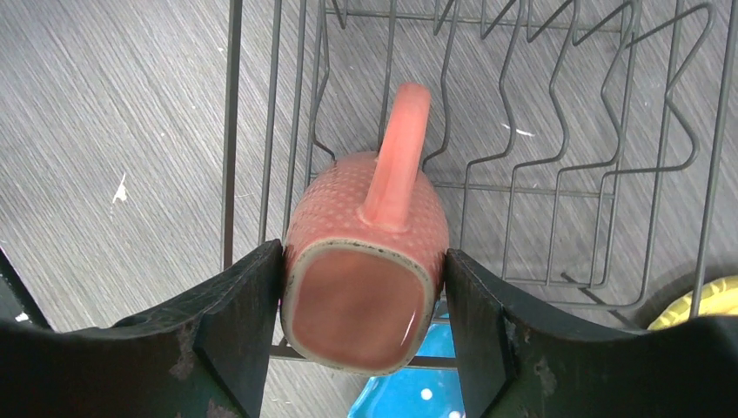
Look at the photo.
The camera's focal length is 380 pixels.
end effector tip to the dish rack at (511, 19) distance: 0.219 metres
lens-to-pinkish-tan mug at (367, 232) distance: 0.126 metres
